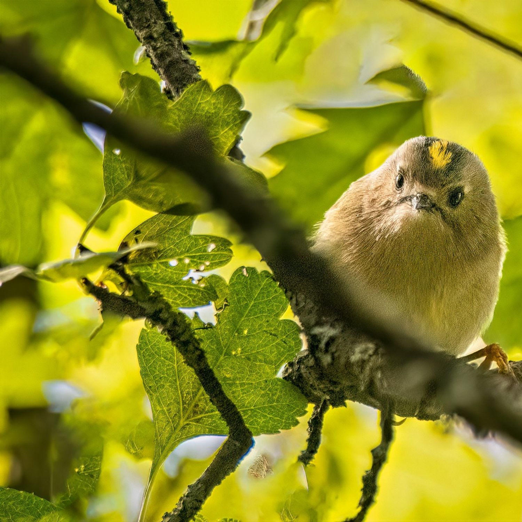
Q: What distance is the small bird located at column 423, row 243 from the camera at in centimeters? Roughly is fine.
A: 24
Q: How far away does the point at column 381, row 168 sit from the point where this was shot in centimeters? Roughly is fine.
A: 27
Q: Tell me the distance from the camera to the point at column 14, row 140. Report lengths in centimeters. Roughly is fine.
A: 23
Q: Work out how far the small bird located at column 423, row 243 is from the point at column 381, row 168. Report lengths in centimeters. Roughly is fine.
A: 4
Q: I want to know how far the point at column 458, row 110 is from the camera. Report lengths in centimeters. Roughly is fine.
A: 25
Q: Tell me how far into the scene the point at column 23, row 439 sits, measured from the camera. Report lengths in centimeters. Roughly is fine.
A: 24
